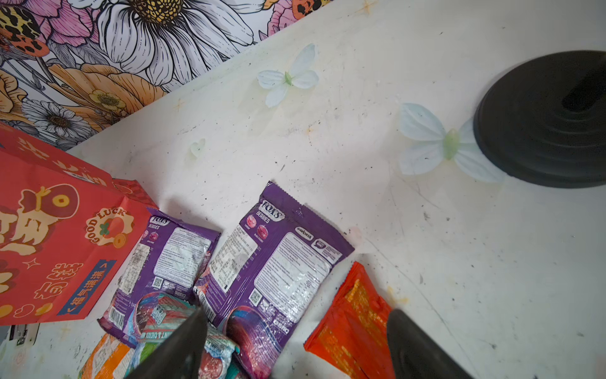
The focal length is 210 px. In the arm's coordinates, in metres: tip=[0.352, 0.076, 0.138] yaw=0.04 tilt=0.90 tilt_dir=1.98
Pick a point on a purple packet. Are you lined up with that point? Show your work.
Purple packet: pixel (255, 288)
Where the gripper would land if lowered straight down: (342, 303)
Gap right in the image ≈ -0.087 m
Gap up in the image ≈ 0.010 m
Image right, in the arm's axes = (cos(yaw), sin(yaw)) = (cos(0.04), sin(0.04)) = (0.999, 0.040)
Image up, in the arm's axes = (-sin(yaw), cos(yaw)) = (-0.040, 0.999)
Move = gap right × image right + gap up × image up = -0.087 × (0.999, 0.040) + 0.010 × (-0.040, 0.999) = (-0.087, 0.007) m
Target = tip + move = (0.352, 0.076) + (-0.087, 0.007) = (0.265, 0.083) m
Distance to move = √((-0.087)² + 0.007²) = 0.087 m
Lined up (within 0.02 m)? 0.087 ≥ 0.02, so no
